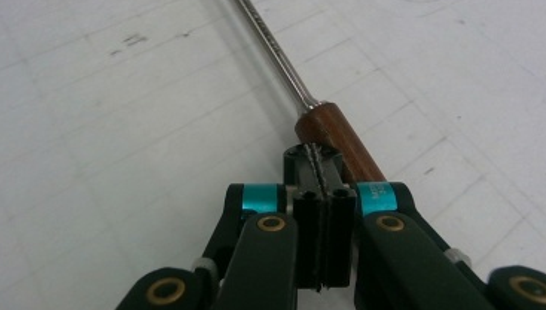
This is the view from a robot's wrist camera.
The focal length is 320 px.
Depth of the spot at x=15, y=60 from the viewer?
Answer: 12.5 cm
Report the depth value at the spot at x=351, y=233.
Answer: 7.4 cm
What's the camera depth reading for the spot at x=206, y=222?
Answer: 10.3 cm
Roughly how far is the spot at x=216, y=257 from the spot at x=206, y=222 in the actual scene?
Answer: 3.5 cm
